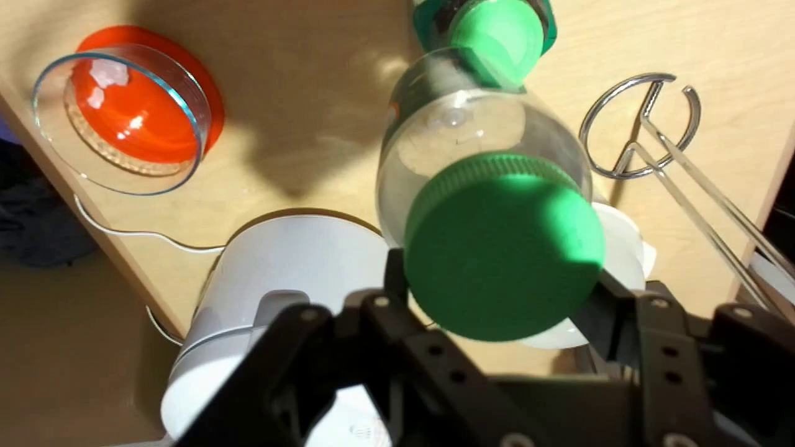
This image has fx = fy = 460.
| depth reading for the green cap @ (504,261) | 12.9 cm |
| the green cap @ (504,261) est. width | 5.5 cm |
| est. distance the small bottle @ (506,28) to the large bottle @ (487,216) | 18.3 cm |
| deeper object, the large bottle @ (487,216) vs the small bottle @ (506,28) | the small bottle |
